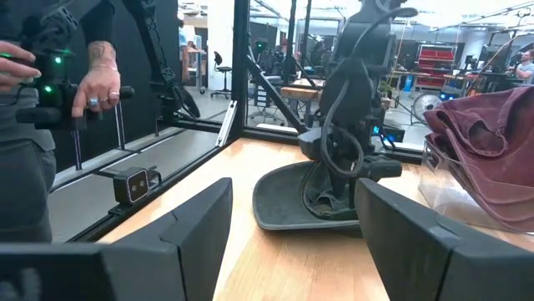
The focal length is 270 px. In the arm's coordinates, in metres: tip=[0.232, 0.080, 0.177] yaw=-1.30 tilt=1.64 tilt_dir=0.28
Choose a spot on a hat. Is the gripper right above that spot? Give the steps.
Hat: at (291, 201)
Going straight down, the gripper lands: below the picture
Offset right in the picture: about 0.041 m
Offset up in the picture: about 0.300 m
Picture right, in the arm's axes = (cos(yaw), sin(yaw)) = (cos(-1.30), sin(-1.30)) = (0.267, -0.964)
Picture up, in the arm's axes = (-sin(yaw), cos(yaw)) = (0.964, 0.267)
Move = offset right * picture right + offset up * picture up = 0.041 * (0.267, -0.964) + 0.300 * (0.964, 0.267) = (0.300, 0.041) m
Target = tip + move = (0.232, 0.080) + (0.300, 0.041) = (0.532, 0.121) m
Length of the move = sqrt(0.300^2 + 0.041^2) = 0.303 m
Lined up (within 0.02 m)? 0.303 >= 0.02, so no
